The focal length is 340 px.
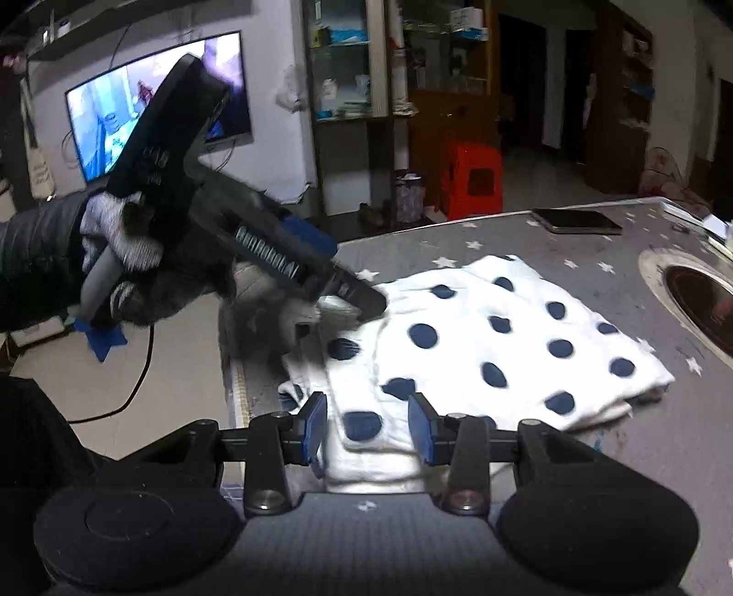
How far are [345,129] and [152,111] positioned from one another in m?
1.828

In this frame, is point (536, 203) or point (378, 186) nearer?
point (378, 186)

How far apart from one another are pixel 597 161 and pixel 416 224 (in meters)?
2.673

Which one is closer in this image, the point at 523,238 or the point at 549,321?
the point at 549,321

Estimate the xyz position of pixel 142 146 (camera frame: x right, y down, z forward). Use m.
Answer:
(-0.111, -0.085, 0.128)

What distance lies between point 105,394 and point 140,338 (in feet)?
1.102

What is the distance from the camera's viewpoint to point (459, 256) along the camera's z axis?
1.248ft

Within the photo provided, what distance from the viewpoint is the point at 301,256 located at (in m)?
0.168

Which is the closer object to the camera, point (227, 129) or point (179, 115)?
point (179, 115)

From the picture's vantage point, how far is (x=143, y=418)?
100.2 cm

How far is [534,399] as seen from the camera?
18.1cm

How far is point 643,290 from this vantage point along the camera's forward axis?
320 millimetres

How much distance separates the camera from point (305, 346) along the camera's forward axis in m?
0.205

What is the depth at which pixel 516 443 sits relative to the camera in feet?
0.271

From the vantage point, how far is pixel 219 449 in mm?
85

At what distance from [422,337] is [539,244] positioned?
11.94 inches

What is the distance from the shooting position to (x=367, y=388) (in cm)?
16.3

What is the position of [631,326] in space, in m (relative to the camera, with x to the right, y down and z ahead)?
(0.273, 0.009, 0.270)

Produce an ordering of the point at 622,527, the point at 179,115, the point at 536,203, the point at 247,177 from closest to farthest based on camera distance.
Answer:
the point at 622,527, the point at 179,115, the point at 247,177, the point at 536,203

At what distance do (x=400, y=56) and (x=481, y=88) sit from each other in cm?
73.4

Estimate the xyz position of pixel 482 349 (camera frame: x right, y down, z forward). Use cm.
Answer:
(7.5, 2.1, 21.0)

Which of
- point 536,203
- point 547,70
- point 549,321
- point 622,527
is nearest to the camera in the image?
point 622,527

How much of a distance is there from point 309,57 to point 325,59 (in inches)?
3.20
